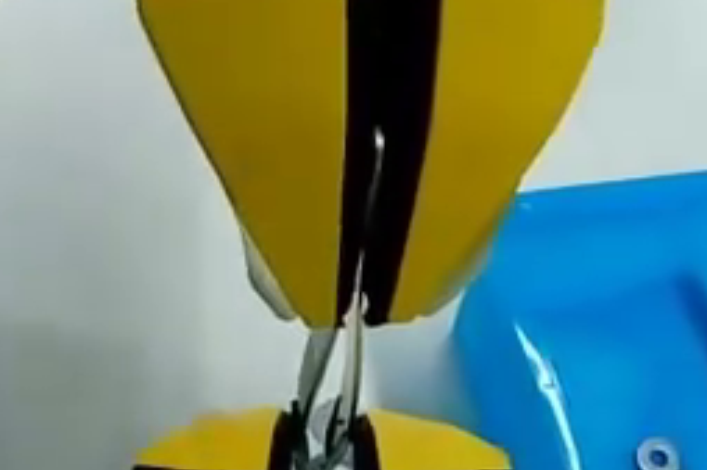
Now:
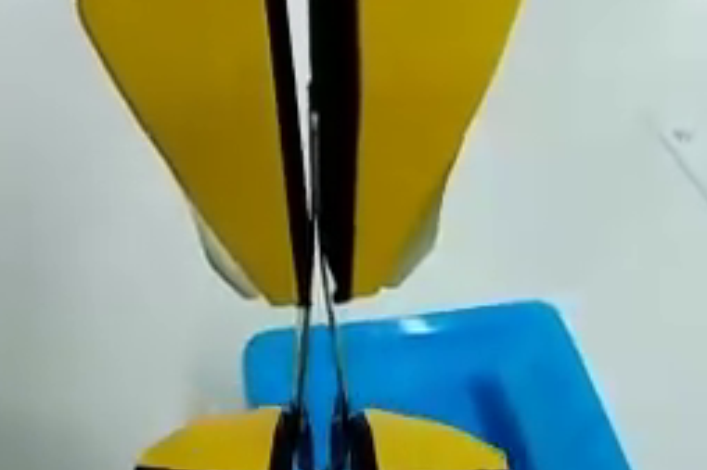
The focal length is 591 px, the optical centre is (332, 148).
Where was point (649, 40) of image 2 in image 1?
out of view
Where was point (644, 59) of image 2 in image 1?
out of view
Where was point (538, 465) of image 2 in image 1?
out of view
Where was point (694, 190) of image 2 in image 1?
out of view
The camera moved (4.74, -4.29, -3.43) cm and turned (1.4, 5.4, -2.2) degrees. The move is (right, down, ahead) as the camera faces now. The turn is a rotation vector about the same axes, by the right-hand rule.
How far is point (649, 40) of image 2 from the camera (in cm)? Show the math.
Match in image 1: out of view, so can't triangulate
Depth by eye ~ 57.9 cm
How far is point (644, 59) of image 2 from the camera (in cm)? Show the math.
Match in image 1: out of view, so can't triangulate
Depth by eye ~ 53.6 cm
